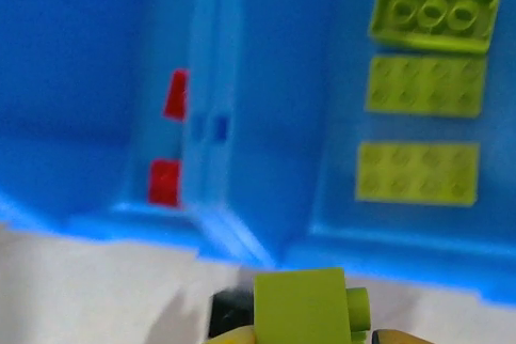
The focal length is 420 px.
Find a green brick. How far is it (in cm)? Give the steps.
Position in the image: (407, 84)
Edge pixels: (369, 84), (483, 88)
Apparent size = sqrt((483 - 369)^2 + (88 - 84)^2) = 114 px
Physical size: about 6.3 cm
Distance from the camera = focal length * physical size / apparent size = 420 * 6.3 / 114 = 23.2 cm
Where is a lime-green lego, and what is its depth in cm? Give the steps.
Position in the image: (448, 15)
Edge pixels: (374, 10), (494, 18)
Apparent size = sqrt((494 - 374)^2 + (18 - 10)^2) = 120 px
Physical size: about 6.4 cm
Distance from the camera = focal length * physical size / apparent size = 420 * 6.4 / 120 = 22.4 cm
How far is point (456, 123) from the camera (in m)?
0.241
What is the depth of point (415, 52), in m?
0.245
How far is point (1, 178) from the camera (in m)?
0.224
